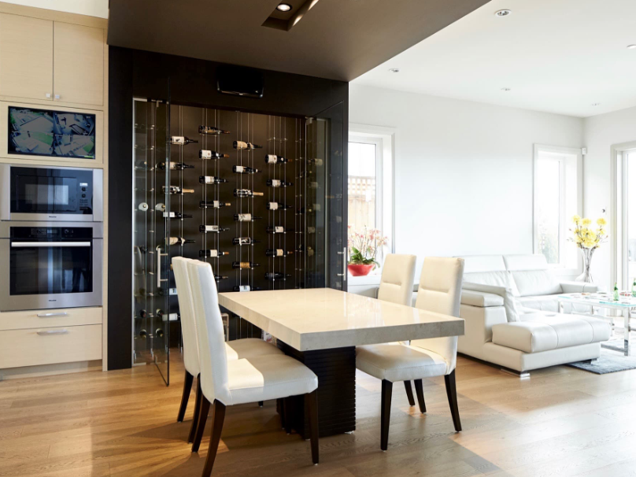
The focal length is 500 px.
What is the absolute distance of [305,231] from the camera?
15.3ft

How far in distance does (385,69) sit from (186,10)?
242 cm

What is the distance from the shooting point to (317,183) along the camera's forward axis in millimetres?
4388

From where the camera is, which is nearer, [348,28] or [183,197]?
[348,28]

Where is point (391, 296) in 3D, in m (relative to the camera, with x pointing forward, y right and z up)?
(3.38, 0.50, -0.40)

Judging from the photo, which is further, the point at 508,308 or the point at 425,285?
the point at 508,308

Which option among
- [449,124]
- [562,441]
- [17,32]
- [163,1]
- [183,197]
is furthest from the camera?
[449,124]

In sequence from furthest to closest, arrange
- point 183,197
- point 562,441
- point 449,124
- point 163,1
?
1. point 449,124
2. point 183,197
3. point 163,1
4. point 562,441

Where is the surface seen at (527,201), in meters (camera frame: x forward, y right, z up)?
(6.87, 2.94, 0.51)

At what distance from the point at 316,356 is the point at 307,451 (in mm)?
472

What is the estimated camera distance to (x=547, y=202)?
287 inches

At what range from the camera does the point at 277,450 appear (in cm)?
254

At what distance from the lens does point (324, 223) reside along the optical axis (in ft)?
14.4

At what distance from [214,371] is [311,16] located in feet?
8.08

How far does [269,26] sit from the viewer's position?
3.63 meters

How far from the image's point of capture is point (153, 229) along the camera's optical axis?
154 inches

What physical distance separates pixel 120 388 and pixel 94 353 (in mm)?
616

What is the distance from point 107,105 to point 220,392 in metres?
2.86

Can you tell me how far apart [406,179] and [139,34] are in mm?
3374

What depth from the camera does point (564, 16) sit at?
12.7 ft

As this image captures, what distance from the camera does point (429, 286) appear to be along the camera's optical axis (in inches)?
119

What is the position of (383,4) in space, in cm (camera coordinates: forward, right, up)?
(321, 43, 152)

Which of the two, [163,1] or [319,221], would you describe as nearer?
[163,1]
